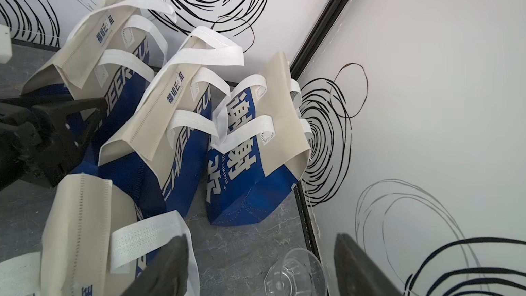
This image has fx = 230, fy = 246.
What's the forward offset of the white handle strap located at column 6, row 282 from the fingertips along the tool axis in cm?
2.6
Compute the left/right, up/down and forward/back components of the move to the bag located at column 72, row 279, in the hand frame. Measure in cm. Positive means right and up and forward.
(-13.3, -7.9, 3.1)
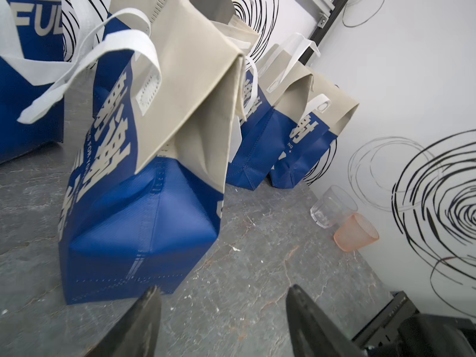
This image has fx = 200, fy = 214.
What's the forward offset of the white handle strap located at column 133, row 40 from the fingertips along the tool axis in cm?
7.9
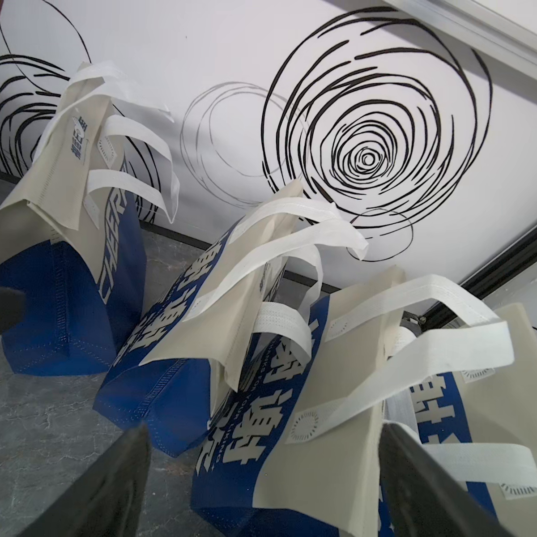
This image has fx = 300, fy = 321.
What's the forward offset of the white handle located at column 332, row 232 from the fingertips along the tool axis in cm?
16.3
